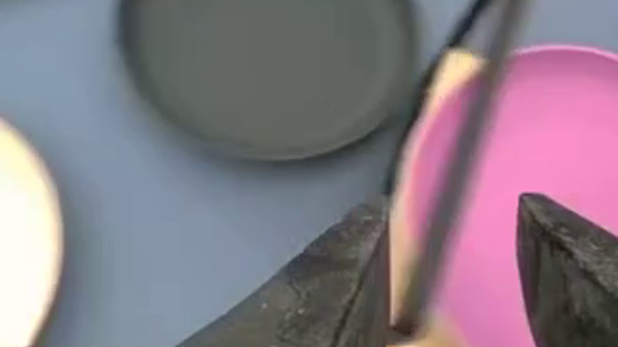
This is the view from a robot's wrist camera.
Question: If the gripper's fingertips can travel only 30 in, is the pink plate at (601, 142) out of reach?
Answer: No.

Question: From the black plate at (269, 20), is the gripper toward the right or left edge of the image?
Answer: right

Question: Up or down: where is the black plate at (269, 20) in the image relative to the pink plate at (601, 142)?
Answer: up

